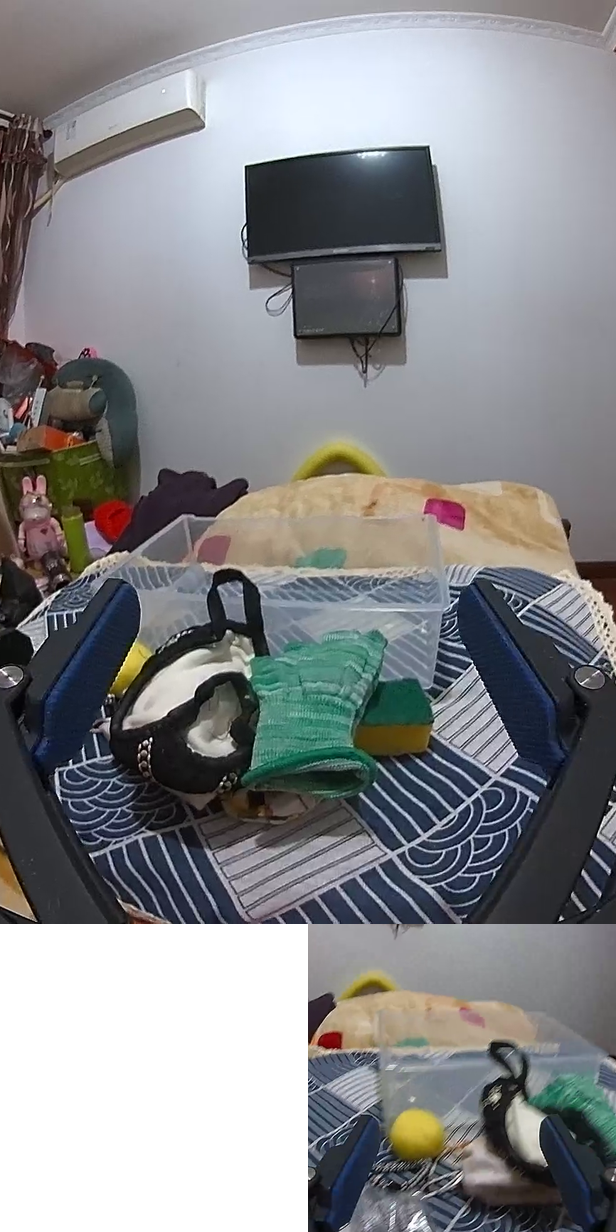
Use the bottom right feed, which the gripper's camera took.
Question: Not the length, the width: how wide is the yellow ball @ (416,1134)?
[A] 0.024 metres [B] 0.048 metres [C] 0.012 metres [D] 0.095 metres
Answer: [B] 0.048 metres

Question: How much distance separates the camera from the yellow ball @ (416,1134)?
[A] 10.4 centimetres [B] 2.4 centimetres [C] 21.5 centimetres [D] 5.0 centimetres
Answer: [C] 21.5 centimetres

